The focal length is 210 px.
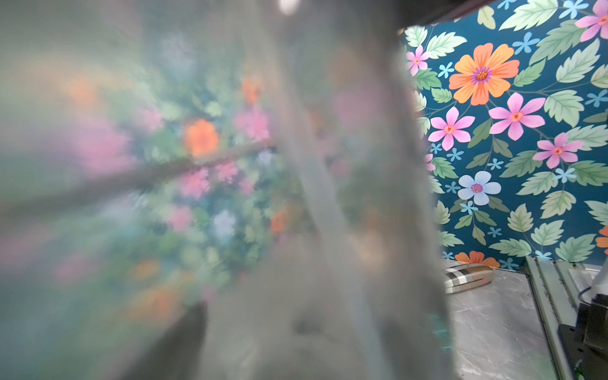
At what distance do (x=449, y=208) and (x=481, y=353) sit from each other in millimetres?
344

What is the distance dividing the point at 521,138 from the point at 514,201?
0.15 meters

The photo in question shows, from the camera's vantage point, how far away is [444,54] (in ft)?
1.67

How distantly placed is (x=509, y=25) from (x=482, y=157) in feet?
0.86

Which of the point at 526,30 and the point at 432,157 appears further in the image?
the point at 432,157

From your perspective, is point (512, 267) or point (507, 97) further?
point (512, 267)

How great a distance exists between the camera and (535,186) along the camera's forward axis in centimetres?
50.2

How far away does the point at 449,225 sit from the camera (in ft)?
2.06

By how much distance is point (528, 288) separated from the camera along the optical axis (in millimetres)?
481

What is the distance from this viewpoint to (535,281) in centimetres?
48.0

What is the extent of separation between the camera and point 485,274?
20.68 inches

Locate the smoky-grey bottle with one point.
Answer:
(328, 197)

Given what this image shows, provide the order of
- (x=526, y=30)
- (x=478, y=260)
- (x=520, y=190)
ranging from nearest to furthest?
1. (x=526, y=30)
2. (x=520, y=190)
3. (x=478, y=260)

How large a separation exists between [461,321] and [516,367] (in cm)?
9.1

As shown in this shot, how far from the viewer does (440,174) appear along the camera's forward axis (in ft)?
1.96

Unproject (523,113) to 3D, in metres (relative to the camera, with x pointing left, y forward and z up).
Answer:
(-0.514, 0.472, 0.162)

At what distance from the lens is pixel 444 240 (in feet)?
2.13

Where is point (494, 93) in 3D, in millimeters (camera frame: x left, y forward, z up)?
(-464, 486, 211)
